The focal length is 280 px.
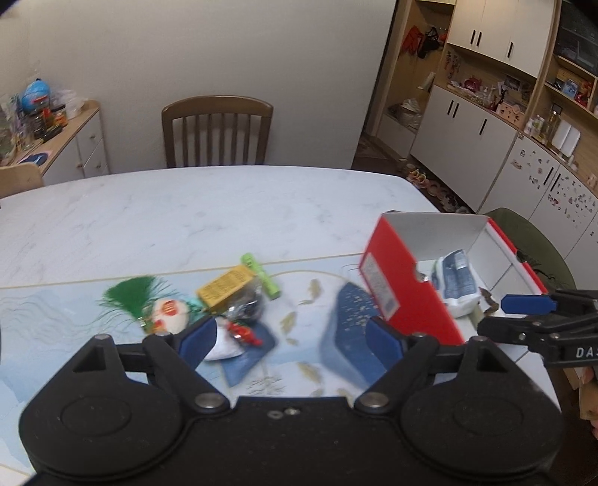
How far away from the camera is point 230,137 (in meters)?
1.11

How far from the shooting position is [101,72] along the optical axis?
744 mm

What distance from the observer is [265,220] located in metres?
0.49

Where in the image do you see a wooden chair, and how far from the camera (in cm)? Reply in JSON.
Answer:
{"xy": [217, 131], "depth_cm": 107.8}

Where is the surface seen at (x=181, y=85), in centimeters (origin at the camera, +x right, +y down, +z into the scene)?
(-47.0, -71.0, 93.8)

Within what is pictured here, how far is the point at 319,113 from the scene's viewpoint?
4.059 ft

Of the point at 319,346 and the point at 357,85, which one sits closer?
the point at 319,346

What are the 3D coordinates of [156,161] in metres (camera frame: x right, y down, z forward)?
(-0.644, -0.440, 1.143)

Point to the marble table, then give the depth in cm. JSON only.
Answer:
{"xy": [187, 209], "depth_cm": 47.9}

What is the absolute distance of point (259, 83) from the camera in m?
1.05

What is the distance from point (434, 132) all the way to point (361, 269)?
2415 mm

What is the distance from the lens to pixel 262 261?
42.2cm

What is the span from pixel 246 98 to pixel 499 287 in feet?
3.48

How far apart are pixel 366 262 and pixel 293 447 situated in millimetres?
387

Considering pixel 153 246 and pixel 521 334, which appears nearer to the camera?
pixel 521 334

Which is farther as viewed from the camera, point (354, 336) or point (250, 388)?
point (354, 336)

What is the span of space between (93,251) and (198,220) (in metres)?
0.20

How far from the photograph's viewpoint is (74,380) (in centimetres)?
5.5

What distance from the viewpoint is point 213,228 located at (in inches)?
17.90
